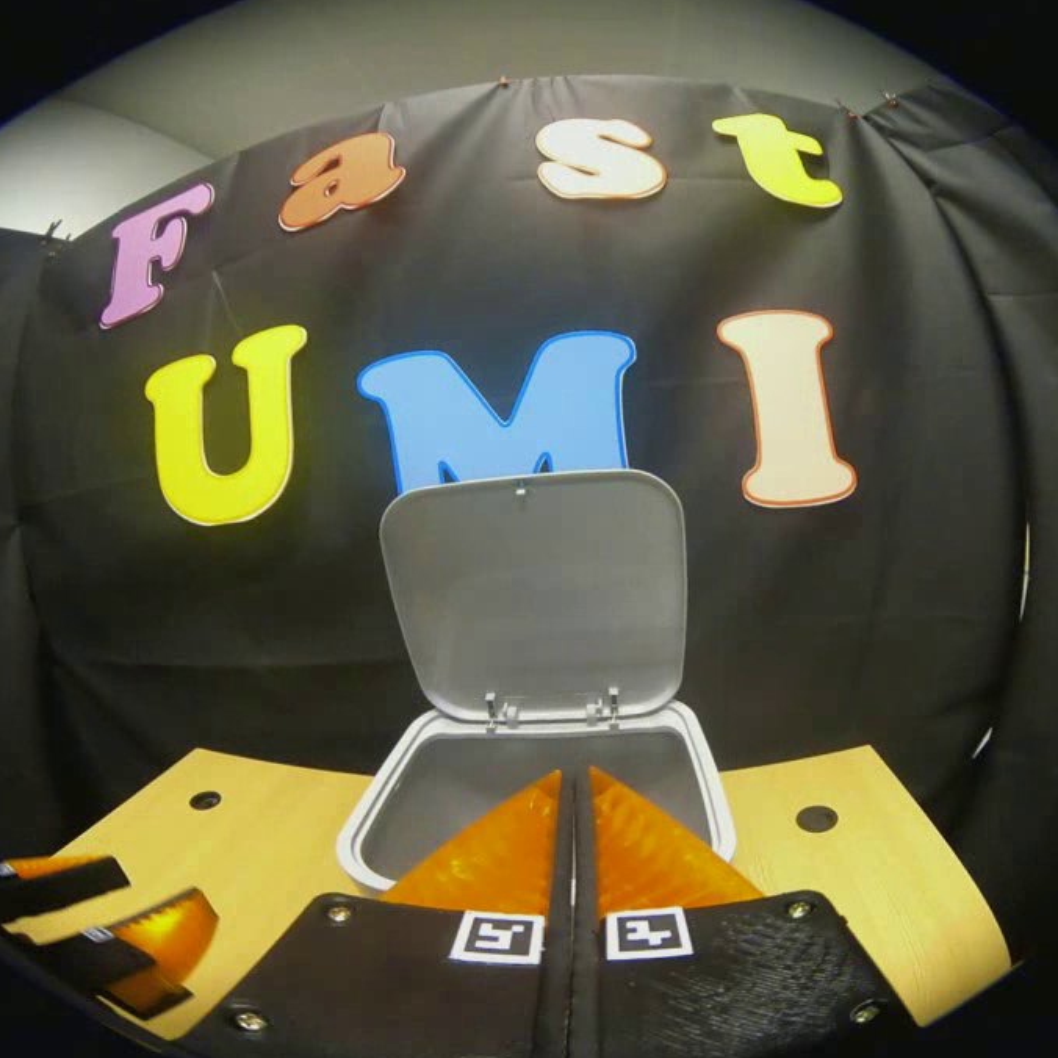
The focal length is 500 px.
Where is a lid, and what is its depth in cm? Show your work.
Location: (534, 562)
Edges: (395, 605), (684, 589)
Span in the image = sqrt((684 - 395)^2 + (605 - 589)^2) = 289 px
True span ≈ 19.8 cm
Distance from the camera = focal length * true span / span in the image = 500 * 19.8 / 289 = 34.3 cm
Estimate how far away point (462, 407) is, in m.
0.573
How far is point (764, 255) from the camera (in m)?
0.532
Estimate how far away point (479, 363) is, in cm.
56.2
